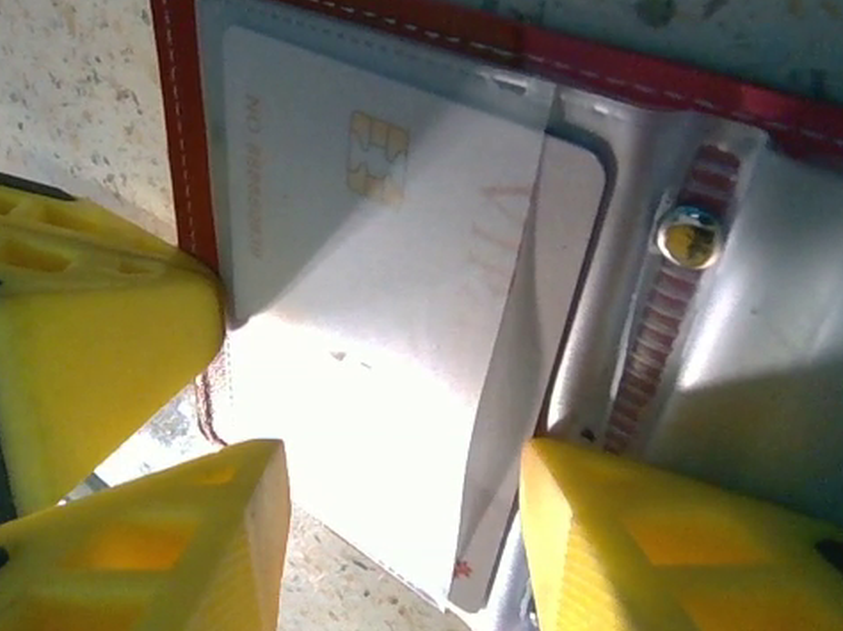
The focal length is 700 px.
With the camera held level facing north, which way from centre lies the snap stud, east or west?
east
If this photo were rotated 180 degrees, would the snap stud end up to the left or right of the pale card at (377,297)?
left
